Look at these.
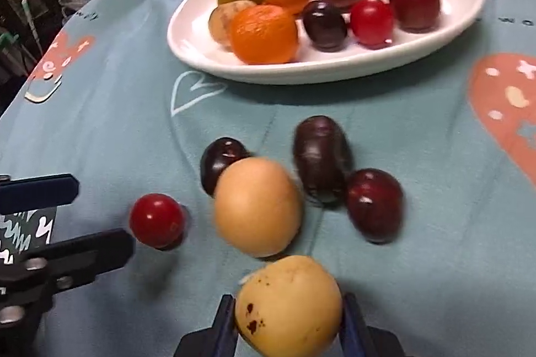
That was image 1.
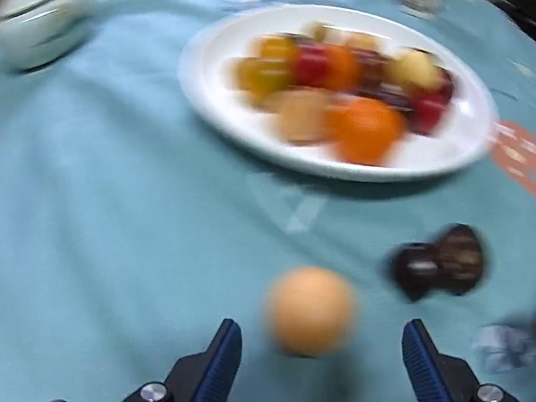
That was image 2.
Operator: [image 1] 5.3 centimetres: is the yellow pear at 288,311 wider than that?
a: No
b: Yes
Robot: a
